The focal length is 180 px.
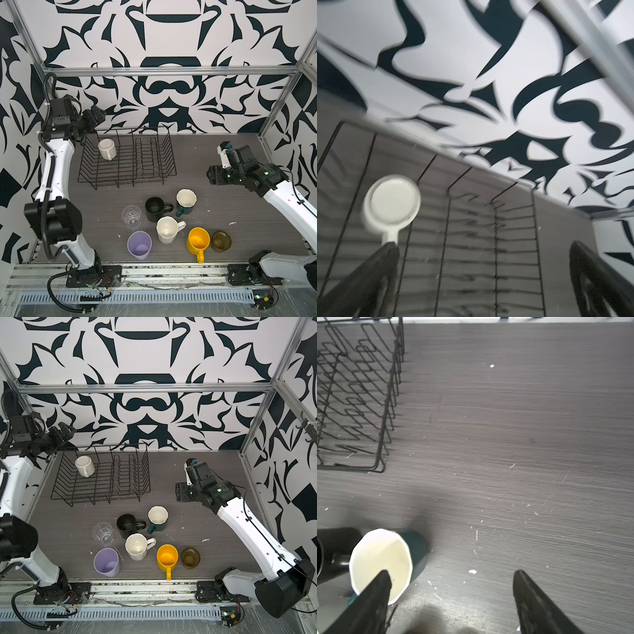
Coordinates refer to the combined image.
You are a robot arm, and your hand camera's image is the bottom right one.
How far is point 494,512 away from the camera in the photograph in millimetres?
327

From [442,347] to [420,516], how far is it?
0.362 m

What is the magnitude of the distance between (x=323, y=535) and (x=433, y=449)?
0.750 feet

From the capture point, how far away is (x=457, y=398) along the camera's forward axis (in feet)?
1.243

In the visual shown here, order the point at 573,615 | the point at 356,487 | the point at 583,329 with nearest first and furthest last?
the point at 573,615
the point at 356,487
the point at 583,329

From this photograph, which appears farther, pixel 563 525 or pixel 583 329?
pixel 583 329

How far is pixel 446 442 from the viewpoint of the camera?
0.358 metres

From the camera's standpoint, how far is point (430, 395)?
383mm

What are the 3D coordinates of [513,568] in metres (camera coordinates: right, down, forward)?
(0.062, 0.145, 0.307)

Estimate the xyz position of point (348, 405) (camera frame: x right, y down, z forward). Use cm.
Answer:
(-29.5, -15.2, 37.9)

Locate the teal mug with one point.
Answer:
(385, 558)

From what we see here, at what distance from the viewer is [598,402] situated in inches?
14.41

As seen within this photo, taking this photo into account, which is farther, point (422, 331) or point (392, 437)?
point (422, 331)

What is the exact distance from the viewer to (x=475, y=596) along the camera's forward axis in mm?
299

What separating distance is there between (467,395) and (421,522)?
0.262 meters

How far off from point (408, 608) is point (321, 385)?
542 millimetres

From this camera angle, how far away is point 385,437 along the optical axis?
36.4 centimetres

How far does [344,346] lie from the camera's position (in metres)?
0.424
